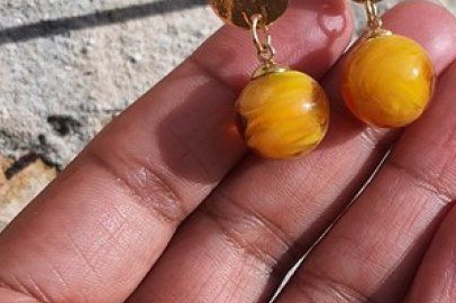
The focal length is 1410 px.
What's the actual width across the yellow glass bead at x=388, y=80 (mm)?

The real width of the yellow glass bead at x=388, y=80 is roughly 15 mm.

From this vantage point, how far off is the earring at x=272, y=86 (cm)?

The depth of the earring at x=272, y=86 is 22 cm.

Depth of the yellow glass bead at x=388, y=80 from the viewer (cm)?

The yellow glass bead at x=388, y=80 appears at a camera distance of 22 cm.

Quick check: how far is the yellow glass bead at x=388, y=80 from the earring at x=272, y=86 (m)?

The straight-line distance between the yellow glass bead at x=388, y=80 and the earring at x=272, y=86 is 0.02 m.

